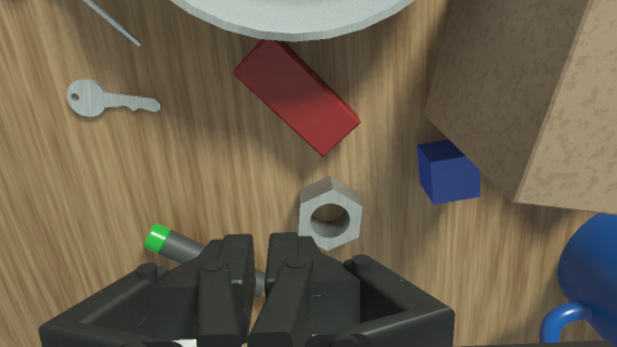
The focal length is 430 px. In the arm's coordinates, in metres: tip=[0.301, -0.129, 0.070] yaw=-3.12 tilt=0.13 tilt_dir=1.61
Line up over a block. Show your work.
Block: pixel (296, 94)
Going straight down, the gripper lands at: (274, 130)
Error right in the image ≈ 0.012 m
Error up in the image ≈ 0.024 m
Image right, in the arm's axes = (cos(yaw), sin(yaw)) = (cos(-3.12), sin(-3.12)) = (-1.000, -0.022)
Image up, in the arm's axes = (-sin(yaw), cos(yaw)) = (0.022, -1.000)
Move = error right × image right + error up × image up = 0.012 × (-1.000, -0.022) + 0.024 × (0.022, -1.000) = (-0.011, -0.024) m
Goal = tip + move = (0.301, -0.129) + (-0.011, -0.024) = (0.290, -0.153) m
Distance to move = √((-0.011)² + (-0.024)²) = 0.026 m
Already lined up (within 0.02 m)? 0.026 ≥ 0.02, so no
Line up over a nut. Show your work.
Nut: pixel (332, 228)
Going straight down, the gripper lands at: (274, 130)
Error right in the image ≈ 0.029 m
Error up in the image ≈ -0.055 m
Image right, in the arm's axes = (cos(yaw), sin(yaw)) = (cos(-3.12), sin(-3.12)) = (-1.000, -0.022)
Image up, in the arm's axes = (-sin(yaw), cos(yaw)) = (0.022, -1.000)
Move = error right × image right + error up × image up = 0.029 × (-1.000, -0.022) + (-0.055) × (0.022, -1.000) = (-0.030, 0.054) m
Goal = tip + move = (0.301, -0.129) + (-0.030, 0.054) = (0.271, -0.075) m
Distance to move = √((-0.030)² + 0.054²) = 0.062 m
Already lined up (within 0.02 m)? 0.062 ≥ 0.02, so no
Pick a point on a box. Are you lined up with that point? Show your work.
Box: pixel (549, 77)
Going straight down, the gripper lands at: (274, 130)
Error right in the image ≈ 0.083 m
Error up in the image ≈ 0.045 m
Image right, in the arm's axes = (cos(yaw), sin(yaw)) = (cos(-3.12), sin(-3.12)) = (-1.000, -0.022)
Image up, in the arm's axes = (-sin(yaw), cos(yaw)) = (0.022, -1.000)
Move = error right × image right + error up × image up = 0.083 × (-1.000, -0.022) + 0.045 × (0.022, -1.000) = (-0.082, -0.047) m
Goal = tip + move = (0.301, -0.129) + (-0.082, -0.047) = (0.219, -0.176) m
Distance to move = √((-0.082)² + (-0.047)²) = 0.095 m
Lined up (within 0.02 m)? 0.095 ≥ 0.02, so no
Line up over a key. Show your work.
Key: pixel (102, 99)
Going straight down, the gripper lands at: (274, 130)
Error right in the image ≈ -0.084 m
Error up in the image ≈ 0.021 m
Image right, in the arm's axes = (cos(yaw), sin(yaw)) = (cos(-3.12), sin(-3.12)) = (-1.000, -0.022)
Image up, in the arm's axes = (-sin(yaw), cos(yaw)) = (0.022, -1.000)
Move = error right × image right + error up × image up = -0.084 × (-1.000, -0.022) + 0.021 × (0.022, -1.000) = (0.084, -0.019) m
Goal = tip + move = (0.301, -0.129) + (0.084, -0.019) = (0.385, -0.148) m
Distance to move = √(0.084² + (-0.019)²) = 0.086 m
Already lined up (within 0.02 m)? 0.086 ≥ 0.02, so no
